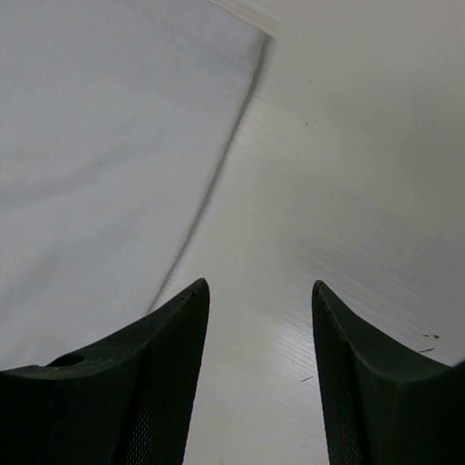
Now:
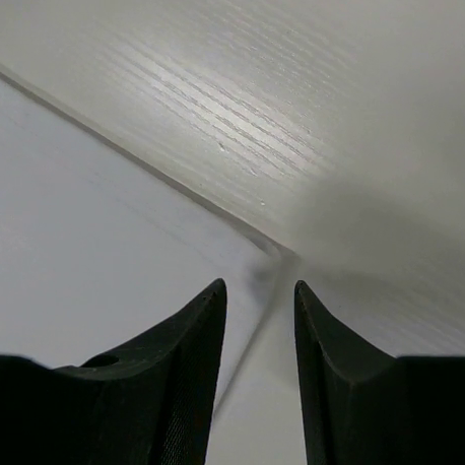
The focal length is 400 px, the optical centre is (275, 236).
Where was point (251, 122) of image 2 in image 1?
out of view
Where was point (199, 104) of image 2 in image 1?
out of view
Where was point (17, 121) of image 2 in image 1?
out of view
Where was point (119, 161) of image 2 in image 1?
out of view
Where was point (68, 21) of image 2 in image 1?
out of view
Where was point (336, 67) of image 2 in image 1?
out of view
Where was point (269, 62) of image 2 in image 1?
out of view
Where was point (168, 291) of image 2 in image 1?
[162, 85]
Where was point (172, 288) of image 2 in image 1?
[165, 81]
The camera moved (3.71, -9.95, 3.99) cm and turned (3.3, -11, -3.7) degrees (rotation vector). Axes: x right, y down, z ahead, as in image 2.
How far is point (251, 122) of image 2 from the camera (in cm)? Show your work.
In image 1: out of view, so can't triangulate
Depth ≈ 16.4 cm
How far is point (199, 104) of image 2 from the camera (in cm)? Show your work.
In image 1: out of view, so can't triangulate
Depth ≈ 16.7 cm
